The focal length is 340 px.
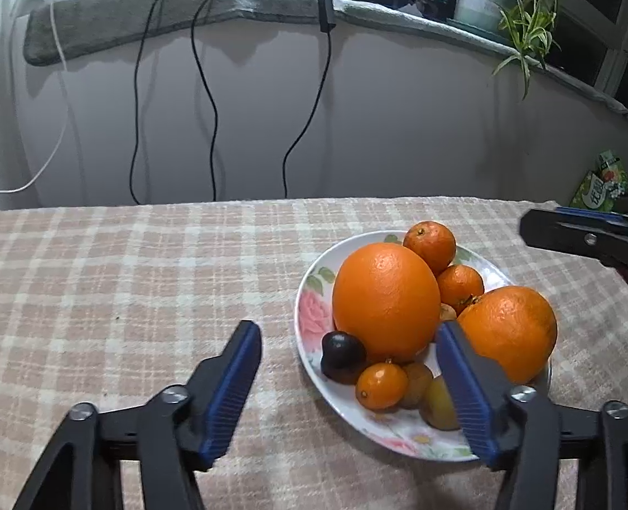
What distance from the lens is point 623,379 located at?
20.3 centimetres

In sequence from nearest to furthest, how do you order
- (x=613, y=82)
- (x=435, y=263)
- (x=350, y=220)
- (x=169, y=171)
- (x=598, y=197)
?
(x=435, y=263), (x=350, y=220), (x=169, y=171), (x=598, y=197), (x=613, y=82)

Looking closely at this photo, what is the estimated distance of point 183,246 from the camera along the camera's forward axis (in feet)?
0.88

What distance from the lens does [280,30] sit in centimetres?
36.5

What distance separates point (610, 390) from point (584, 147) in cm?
67.0

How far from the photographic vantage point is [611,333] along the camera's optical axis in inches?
9.73

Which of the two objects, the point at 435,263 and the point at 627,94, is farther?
the point at 627,94

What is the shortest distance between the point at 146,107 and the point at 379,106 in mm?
336

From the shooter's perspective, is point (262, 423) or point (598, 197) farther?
point (598, 197)

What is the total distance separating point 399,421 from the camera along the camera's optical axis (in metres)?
0.17

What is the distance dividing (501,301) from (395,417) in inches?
3.47

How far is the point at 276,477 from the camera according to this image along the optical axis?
153 millimetres

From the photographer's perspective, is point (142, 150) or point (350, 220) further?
point (142, 150)

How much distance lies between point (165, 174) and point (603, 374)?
594 mm

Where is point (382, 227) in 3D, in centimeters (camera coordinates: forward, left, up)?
(32.5, -6.5, 2.6)

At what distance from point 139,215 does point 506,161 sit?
2.107 feet

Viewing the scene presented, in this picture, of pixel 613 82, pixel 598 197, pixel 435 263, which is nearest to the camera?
pixel 435 263

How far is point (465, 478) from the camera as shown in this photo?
154 mm

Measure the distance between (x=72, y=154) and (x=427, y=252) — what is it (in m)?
0.50

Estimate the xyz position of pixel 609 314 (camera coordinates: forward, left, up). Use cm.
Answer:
(26.8, -32.0, -7.2)

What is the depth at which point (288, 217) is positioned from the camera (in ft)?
1.03

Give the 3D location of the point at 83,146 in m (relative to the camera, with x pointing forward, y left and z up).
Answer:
(0.405, 0.346, 0.152)

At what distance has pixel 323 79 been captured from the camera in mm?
424
